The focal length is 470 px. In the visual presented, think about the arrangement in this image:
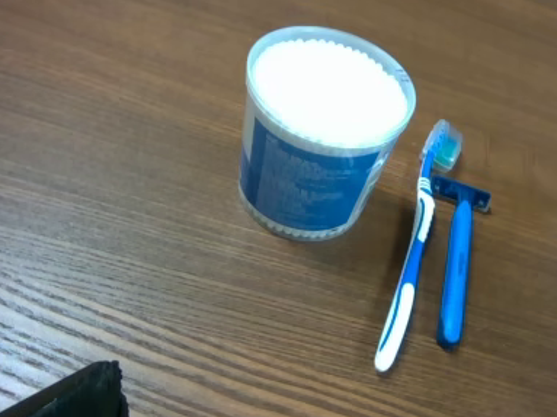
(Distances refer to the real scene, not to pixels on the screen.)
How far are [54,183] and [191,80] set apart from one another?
0.377 ft

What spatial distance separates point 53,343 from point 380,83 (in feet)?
0.62

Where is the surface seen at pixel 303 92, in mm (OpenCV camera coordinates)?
(12, -53, 217)

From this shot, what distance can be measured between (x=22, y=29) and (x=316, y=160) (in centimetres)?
24.3

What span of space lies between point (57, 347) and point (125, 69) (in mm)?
191

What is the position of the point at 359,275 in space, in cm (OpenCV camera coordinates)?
(4.5, 3.6, 25.3)

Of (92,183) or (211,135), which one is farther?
(211,135)

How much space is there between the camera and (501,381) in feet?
0.73

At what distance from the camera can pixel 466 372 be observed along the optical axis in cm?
22.5

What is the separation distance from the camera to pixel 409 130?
335 mm

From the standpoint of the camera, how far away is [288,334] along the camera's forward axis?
0.23 metres

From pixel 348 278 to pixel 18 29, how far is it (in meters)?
0.27

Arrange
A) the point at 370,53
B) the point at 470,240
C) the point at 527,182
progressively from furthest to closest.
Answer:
the point at 527,182 → the point at 470,240 → the point at 370,53

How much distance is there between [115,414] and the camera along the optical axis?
0.323ft

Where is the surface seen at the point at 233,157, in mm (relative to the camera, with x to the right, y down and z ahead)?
(-26, -31, 294)

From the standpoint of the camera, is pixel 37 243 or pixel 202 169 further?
pixel 202 169

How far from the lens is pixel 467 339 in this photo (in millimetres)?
236

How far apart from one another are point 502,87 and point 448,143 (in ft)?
0.39

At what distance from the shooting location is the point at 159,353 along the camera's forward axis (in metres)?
0.22

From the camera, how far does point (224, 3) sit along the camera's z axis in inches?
15.69

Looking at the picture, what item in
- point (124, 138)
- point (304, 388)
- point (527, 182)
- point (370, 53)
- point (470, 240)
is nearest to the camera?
point (304, 388)

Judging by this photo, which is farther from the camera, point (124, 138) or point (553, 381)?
point (124, 138)

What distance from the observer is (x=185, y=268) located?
0.24 metres
